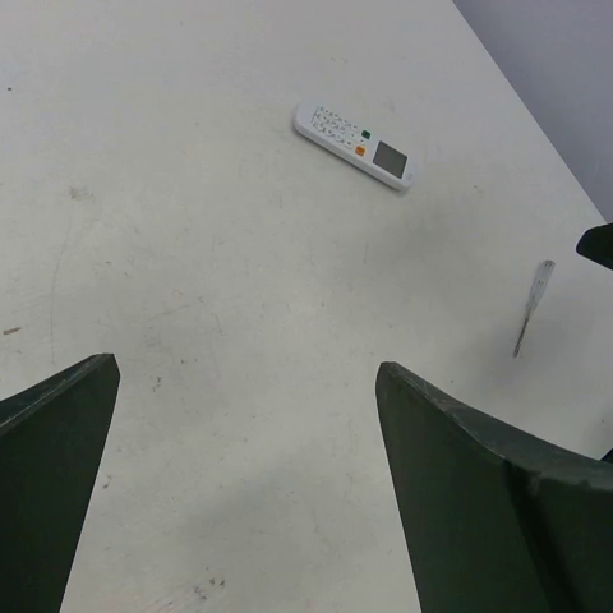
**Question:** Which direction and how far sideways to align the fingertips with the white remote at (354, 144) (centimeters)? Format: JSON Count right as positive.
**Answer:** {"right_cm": 9.5}

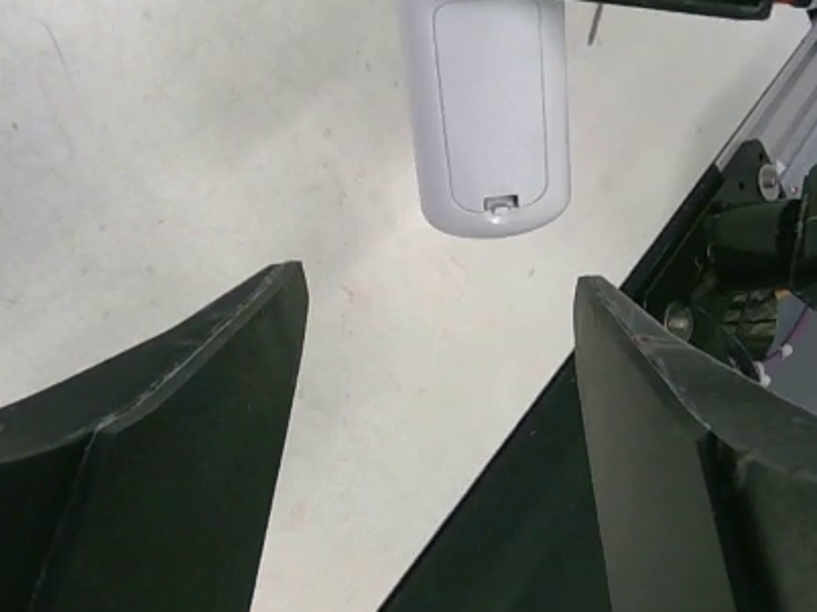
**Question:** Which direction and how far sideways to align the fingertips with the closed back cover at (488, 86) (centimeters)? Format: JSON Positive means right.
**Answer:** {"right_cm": 1.1}

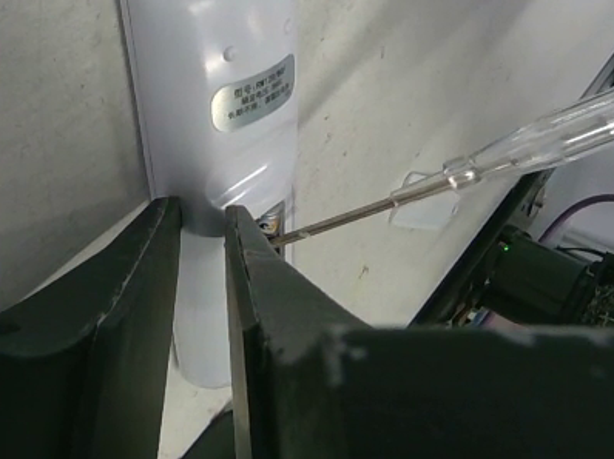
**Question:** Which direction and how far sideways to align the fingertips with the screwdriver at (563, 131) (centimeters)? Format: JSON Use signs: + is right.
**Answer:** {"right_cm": 9.0}

